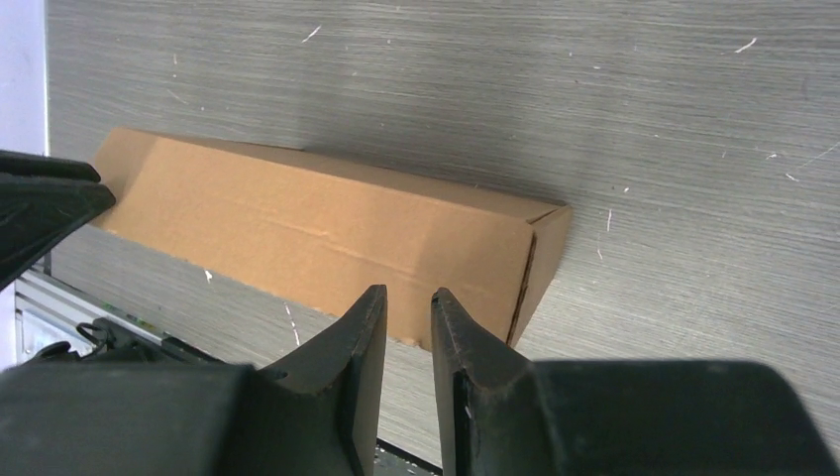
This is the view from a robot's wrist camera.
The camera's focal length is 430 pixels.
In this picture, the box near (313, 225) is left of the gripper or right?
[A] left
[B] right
A
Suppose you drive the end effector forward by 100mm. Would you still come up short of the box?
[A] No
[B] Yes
A
